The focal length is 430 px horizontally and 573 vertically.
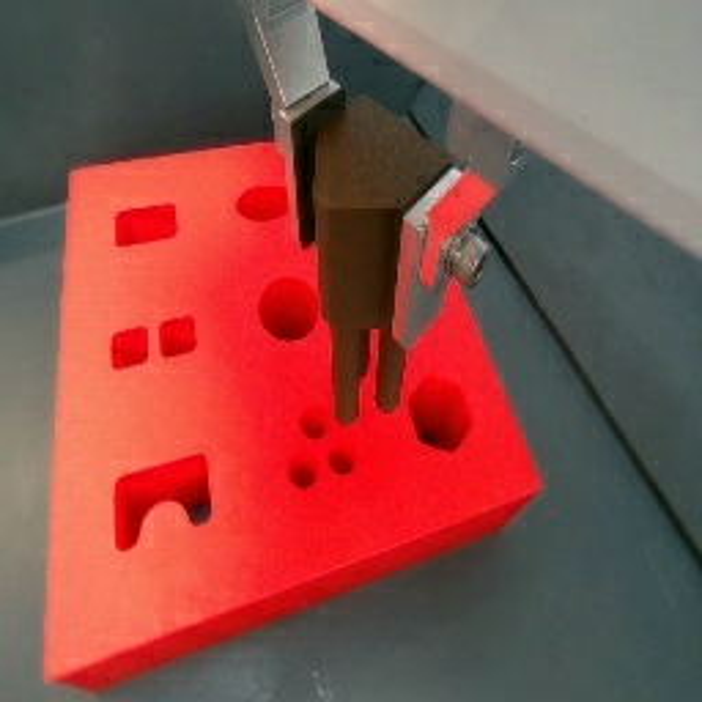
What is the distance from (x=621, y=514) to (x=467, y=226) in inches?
9.40

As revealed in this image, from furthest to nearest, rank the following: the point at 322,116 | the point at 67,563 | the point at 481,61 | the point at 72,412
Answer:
the point at 72,412
the point at 67,563
the point at 322,116
the point at 481,61

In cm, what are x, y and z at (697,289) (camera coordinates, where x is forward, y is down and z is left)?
(27.3, -3.0, -22.8)

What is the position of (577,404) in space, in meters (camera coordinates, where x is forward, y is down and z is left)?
(0.304, 0.029, -0.167)

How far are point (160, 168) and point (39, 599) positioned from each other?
203 mm

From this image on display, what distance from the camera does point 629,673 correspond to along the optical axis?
23.1 cm

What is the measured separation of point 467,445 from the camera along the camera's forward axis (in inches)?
8.82

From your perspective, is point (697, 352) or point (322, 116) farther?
point (697, 352)

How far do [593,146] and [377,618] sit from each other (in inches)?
8.37

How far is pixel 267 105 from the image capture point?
0.367 m

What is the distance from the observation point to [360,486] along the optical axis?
0.208 meters

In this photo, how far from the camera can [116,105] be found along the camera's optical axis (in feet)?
1.040

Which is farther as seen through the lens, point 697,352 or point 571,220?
point 571,220

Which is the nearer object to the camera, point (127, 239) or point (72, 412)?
point (72, 412)

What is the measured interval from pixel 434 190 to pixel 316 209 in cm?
3.3

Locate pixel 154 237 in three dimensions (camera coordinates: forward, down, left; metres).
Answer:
(0.284, -0.057, 0.126)

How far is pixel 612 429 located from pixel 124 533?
0.308 meters

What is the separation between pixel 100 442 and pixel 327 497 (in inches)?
4.35

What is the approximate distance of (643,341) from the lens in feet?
0.946

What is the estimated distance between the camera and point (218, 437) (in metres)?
0.211

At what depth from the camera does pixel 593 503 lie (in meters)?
0.272

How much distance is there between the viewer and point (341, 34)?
36.6cm

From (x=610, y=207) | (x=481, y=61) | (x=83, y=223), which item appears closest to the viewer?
(x=481, y=61)
